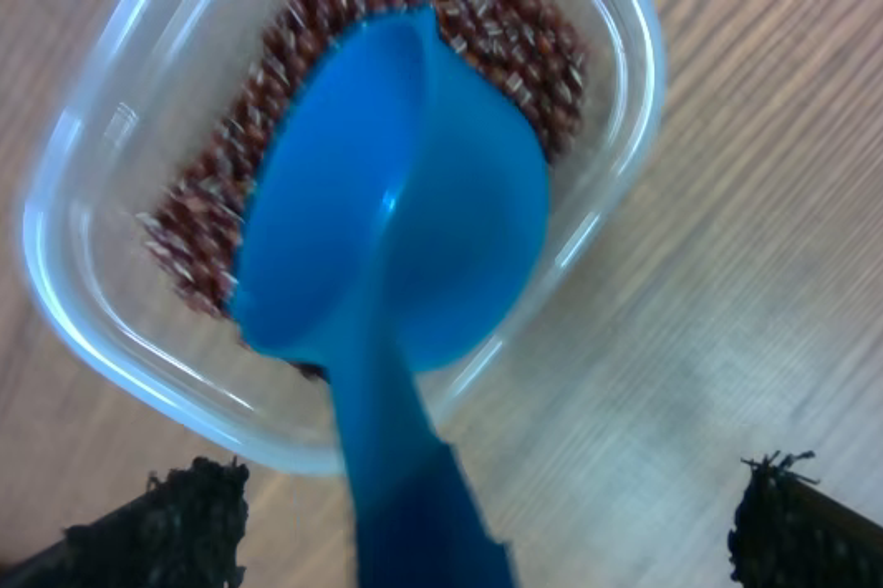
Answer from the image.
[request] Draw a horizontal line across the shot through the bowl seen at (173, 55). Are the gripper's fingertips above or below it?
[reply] below
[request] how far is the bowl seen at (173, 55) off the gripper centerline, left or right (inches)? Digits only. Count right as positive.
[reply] -4.4
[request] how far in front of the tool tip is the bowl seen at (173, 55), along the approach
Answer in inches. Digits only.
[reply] 5.1
